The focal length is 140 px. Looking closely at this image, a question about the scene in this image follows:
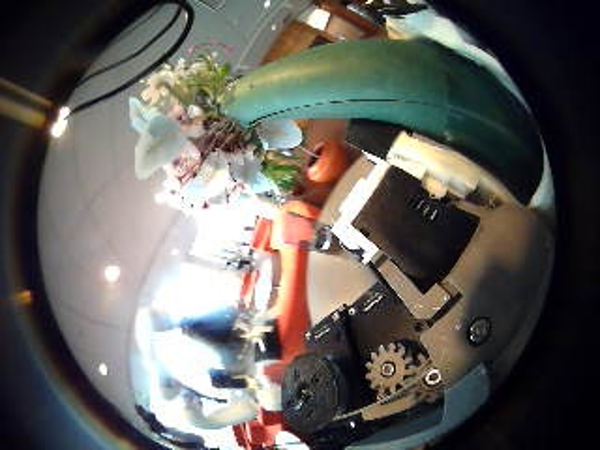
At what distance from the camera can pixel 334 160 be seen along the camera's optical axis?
166.2 centimetres

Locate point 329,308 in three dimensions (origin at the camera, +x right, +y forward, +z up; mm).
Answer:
(134, 498, -343)

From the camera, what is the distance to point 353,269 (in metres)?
0.47

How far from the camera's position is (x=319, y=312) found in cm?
53.6

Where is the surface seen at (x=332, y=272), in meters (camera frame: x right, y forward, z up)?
(0.155, 0.556, -0.212)

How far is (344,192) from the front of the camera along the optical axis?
25.88 inches

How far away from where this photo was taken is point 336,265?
55.1 centimetres

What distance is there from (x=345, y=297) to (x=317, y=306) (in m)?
0.17

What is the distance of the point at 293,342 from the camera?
92.5 centimetres

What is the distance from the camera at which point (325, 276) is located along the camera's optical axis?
0.59 meters

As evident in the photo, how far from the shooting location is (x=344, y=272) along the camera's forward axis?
1.641 feet

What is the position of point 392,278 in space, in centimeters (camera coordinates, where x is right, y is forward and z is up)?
(26.8, 32.5, -15.7)

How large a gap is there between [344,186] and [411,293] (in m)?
0.54

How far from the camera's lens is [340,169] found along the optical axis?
68.61 inches
